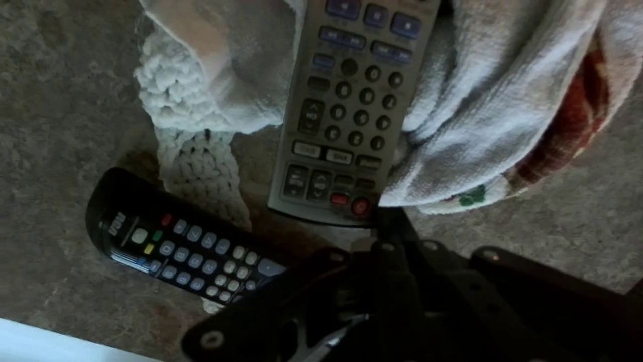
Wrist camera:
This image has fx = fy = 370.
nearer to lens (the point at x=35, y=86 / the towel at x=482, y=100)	towel at x=482, y=100
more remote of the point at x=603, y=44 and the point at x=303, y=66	point at x=603, y=44
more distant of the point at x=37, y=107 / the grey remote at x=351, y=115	point at x=37, y=107
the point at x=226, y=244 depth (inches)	8.1
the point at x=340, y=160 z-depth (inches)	6.0
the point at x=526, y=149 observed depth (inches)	6.7
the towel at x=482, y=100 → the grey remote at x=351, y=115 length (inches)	2.3
